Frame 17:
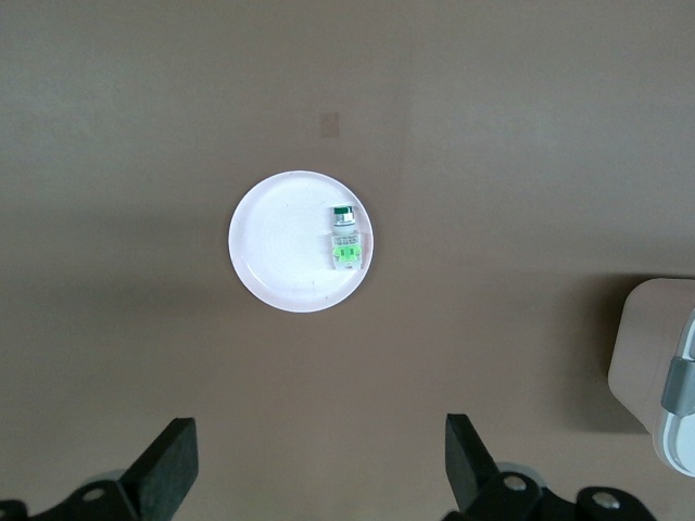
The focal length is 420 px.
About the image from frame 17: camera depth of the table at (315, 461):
0.634 m
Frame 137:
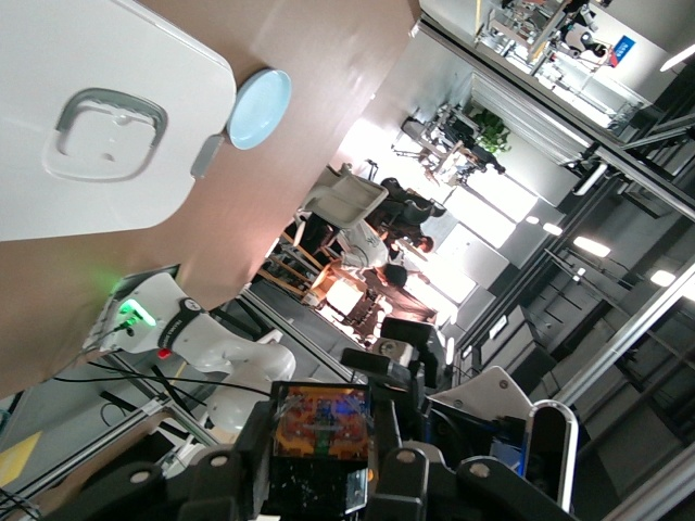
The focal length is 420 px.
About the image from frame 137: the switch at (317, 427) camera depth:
0.157 m
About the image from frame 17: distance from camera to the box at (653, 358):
0.510 m
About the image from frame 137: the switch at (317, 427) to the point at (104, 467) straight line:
1.752 m
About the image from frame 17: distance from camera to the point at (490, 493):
0.101 m
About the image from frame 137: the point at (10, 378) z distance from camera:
0.767 m
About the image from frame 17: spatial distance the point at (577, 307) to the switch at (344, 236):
0.352 m
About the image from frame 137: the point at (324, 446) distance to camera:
0.152 m
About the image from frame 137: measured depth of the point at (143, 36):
0.357 m
